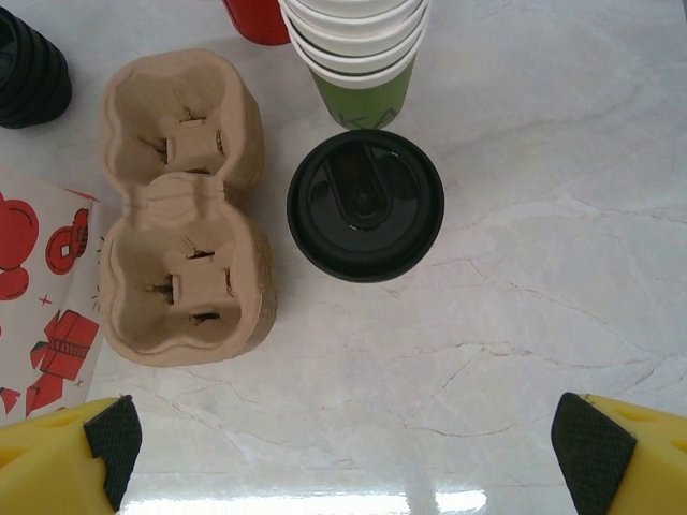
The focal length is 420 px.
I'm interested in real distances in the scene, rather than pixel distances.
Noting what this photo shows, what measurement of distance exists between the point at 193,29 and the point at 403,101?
0.710 ft

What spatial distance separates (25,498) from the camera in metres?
0.06

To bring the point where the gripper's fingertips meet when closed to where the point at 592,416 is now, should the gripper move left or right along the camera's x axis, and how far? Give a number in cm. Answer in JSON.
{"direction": "right", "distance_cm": 4.7}

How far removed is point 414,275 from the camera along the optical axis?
1.108 feet

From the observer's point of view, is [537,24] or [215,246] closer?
[215,246]

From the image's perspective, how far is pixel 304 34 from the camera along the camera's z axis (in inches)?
9.25

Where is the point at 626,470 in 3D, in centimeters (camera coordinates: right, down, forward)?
(4.9, 3.6, 7.1)

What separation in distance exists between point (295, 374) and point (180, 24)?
342 mm

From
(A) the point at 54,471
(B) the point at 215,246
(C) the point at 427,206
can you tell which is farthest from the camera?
(B) the point at 215,246

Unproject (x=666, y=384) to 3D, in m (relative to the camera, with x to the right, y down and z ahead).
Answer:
(0.240, 0.092, 0.307)

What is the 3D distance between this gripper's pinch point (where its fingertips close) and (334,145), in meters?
0.17

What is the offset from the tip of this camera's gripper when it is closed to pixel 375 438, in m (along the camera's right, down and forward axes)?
(0.027, 0.102, 0.229)

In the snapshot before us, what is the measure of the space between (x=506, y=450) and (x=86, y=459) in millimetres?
309

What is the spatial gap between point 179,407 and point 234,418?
0.155 ft

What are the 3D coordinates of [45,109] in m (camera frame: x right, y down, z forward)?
(-0.262, -0.133, 0.374)

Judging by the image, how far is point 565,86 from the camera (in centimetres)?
34.9

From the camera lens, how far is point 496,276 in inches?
13.04

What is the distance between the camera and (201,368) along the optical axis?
1.129 ft

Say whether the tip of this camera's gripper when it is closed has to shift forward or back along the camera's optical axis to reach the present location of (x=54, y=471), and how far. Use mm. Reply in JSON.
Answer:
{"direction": "back", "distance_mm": 25}

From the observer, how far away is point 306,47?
0.788 ft

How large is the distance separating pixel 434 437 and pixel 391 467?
0.130 ft

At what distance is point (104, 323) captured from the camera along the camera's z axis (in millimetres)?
264

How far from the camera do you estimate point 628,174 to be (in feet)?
1.09

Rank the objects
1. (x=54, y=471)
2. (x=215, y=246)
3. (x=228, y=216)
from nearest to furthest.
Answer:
(x=54, y=471), (x=228, y=216), (x=215, y=246)

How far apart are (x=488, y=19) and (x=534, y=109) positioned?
92 millimetres

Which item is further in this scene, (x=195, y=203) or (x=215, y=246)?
(x=215, y=246)

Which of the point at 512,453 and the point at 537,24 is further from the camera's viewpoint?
the point at 537,24
